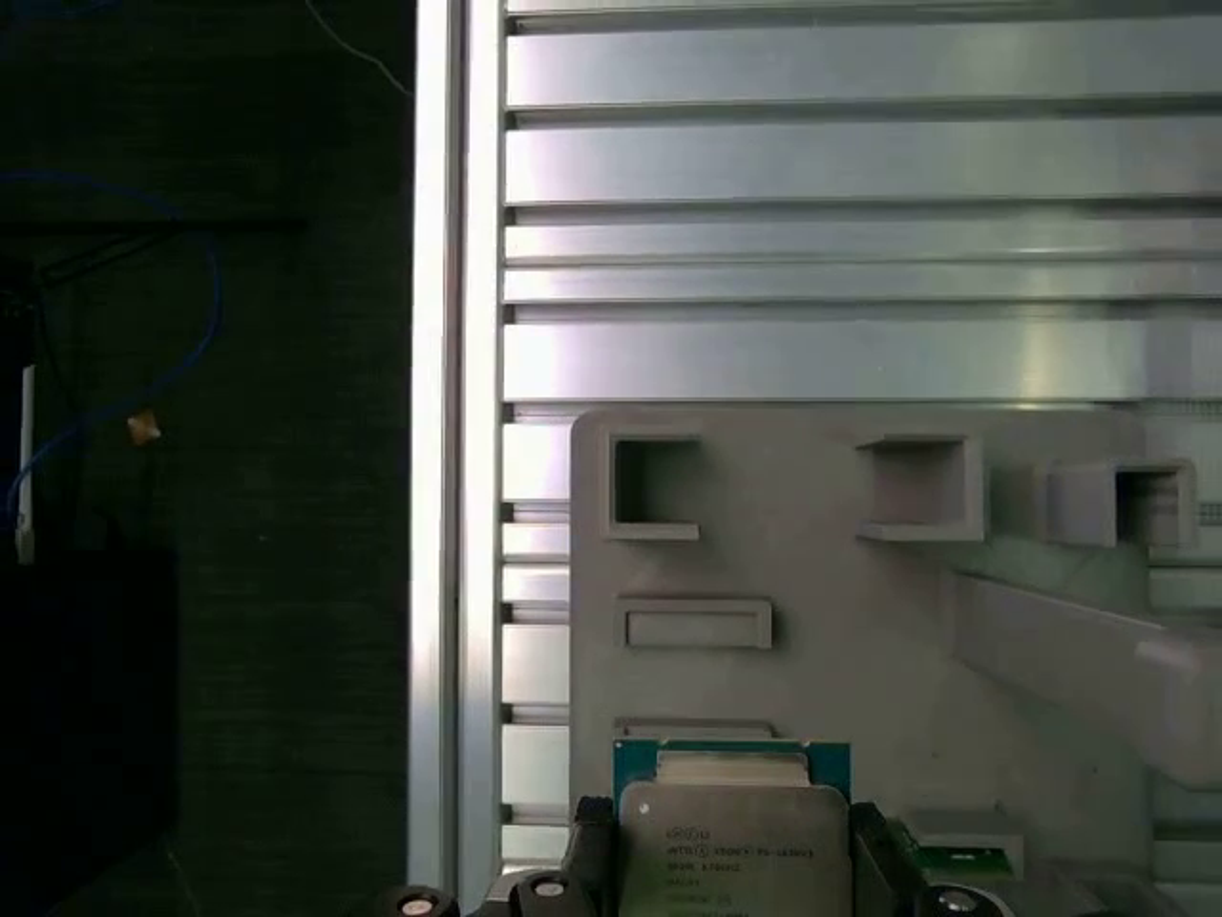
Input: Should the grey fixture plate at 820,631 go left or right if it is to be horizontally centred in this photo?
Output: Left.
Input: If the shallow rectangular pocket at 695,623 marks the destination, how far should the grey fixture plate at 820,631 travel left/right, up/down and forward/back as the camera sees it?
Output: 1.9 inches to the left, then 0.2 inches up, then 0.3 inches back.
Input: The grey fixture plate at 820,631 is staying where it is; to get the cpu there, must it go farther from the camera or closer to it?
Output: Farther.
